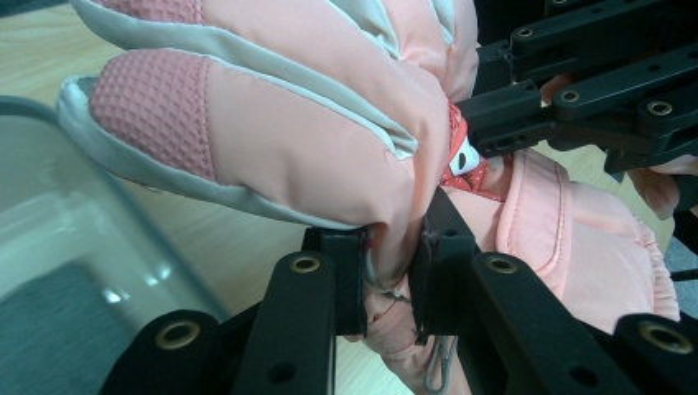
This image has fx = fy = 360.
Input: In this picture, how far from the camera is the surface at (384, 170)? I need it in cm. Number only.
Output: 8.0
Input: Tell me how far into the scene the glove seen at (288, 140) sits, measured from the camera. I need it in cm. Number only.
Output: 7.2
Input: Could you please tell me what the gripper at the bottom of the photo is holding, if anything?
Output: The gripper is pinching part of a padded pink glove.
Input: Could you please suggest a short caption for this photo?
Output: Black grippers handling a pink glove
Input: Find the depth of the surface at (267, 241). I need it in cm. Number only.
Output: 28.5
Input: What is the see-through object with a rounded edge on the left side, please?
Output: A clear plastic container
Input: Along the viewing direction, how far away is the surface at (213, 65)? I need it in cm. Number only.
Output: 6.8
